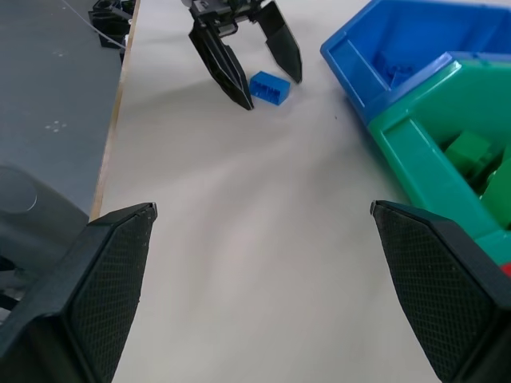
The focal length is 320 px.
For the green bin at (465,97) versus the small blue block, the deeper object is the small blue block.
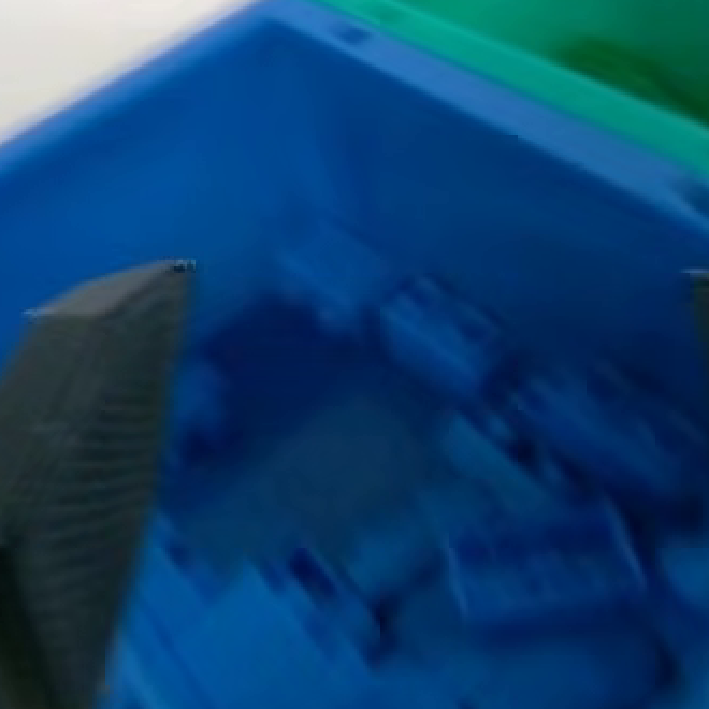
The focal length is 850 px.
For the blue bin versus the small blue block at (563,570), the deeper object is the blue bin.
